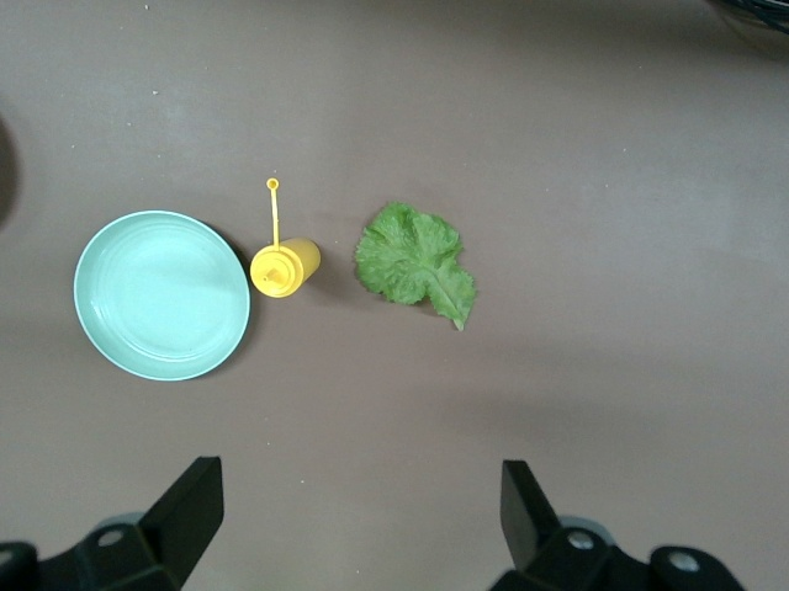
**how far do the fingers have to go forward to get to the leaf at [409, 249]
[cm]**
38.7 cm

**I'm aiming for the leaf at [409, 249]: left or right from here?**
right

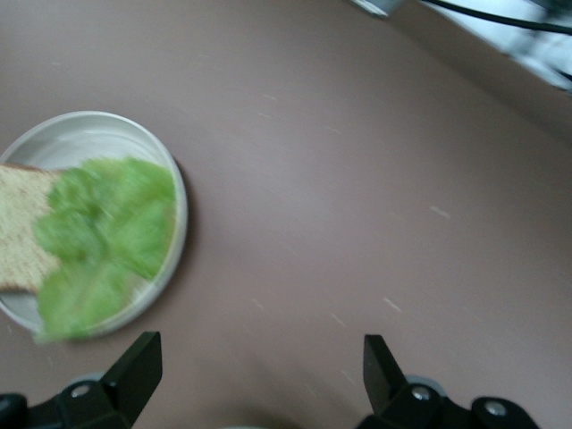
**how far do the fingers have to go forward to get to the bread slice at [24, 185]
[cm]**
15.2 cm

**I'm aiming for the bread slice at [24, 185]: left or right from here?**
left

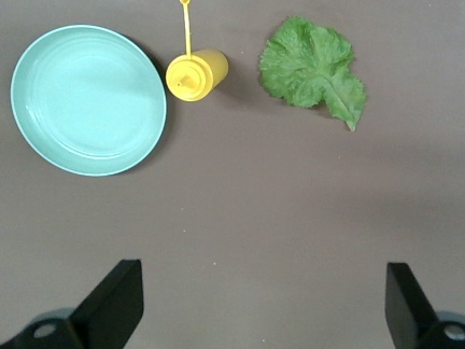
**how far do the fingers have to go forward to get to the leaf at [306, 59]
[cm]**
37.9 cm

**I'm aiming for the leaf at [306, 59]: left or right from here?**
right

